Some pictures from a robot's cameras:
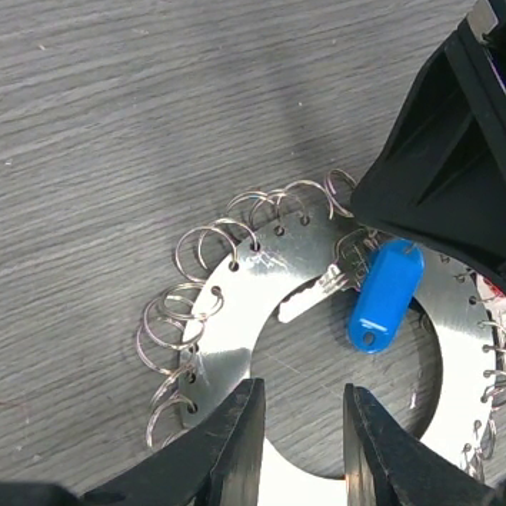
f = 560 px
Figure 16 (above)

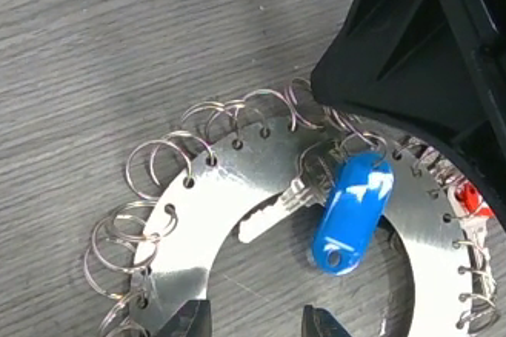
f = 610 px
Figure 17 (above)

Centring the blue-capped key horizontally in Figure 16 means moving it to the left.
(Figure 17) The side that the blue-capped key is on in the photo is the right.
